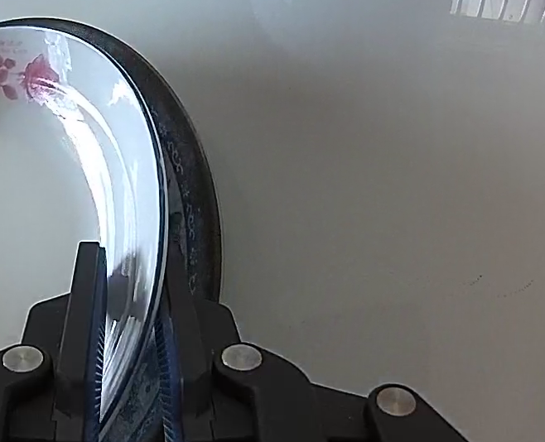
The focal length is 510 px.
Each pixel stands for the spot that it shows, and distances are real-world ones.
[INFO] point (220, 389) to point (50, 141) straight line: 101 mm
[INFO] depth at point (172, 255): 111 mm
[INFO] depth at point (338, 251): 158 mm
